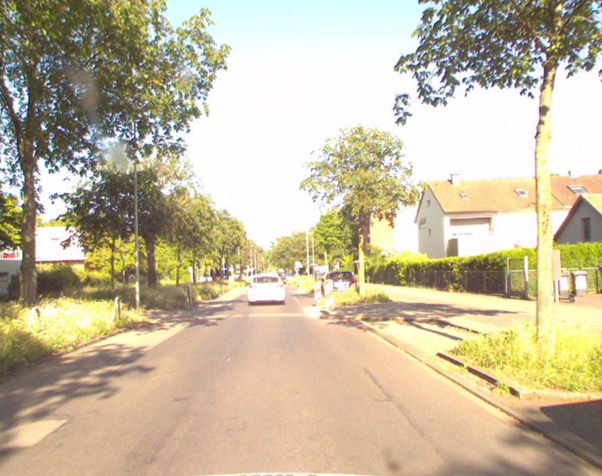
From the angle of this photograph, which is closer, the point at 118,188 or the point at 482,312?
the point at 482,312

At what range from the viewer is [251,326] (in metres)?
15.1

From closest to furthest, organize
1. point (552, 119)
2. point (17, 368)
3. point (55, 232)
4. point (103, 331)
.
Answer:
1. point (552, 119)
2. point (17, 368)
3. point (103, 331)
4. point (55, 232)

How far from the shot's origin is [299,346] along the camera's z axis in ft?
36.3

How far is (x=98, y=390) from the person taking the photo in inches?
277

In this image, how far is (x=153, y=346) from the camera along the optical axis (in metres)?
11.4

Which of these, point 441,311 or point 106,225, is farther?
point 106,225

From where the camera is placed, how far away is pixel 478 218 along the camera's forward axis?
4672 cm

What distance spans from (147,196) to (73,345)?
1450 cm

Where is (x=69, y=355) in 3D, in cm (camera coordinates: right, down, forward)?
(-479, 237, 1062)

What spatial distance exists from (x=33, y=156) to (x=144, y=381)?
11.0 metres

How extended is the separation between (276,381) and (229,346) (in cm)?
376

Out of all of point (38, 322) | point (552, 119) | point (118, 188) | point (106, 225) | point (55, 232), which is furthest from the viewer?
point (55, 232)

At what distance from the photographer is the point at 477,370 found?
7.83m

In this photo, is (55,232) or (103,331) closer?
(103,331)

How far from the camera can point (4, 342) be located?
8.63 m

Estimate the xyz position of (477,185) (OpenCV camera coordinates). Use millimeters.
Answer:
(15363, -4440, 49160)

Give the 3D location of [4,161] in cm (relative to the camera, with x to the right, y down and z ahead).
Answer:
(-1164, -293, 2047)

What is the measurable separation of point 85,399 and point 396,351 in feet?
19.5

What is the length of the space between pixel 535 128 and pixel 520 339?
3080 millimetres

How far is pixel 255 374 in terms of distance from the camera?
26.0ft

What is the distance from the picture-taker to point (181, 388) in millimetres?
7078

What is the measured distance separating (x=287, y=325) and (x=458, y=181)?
38078mm
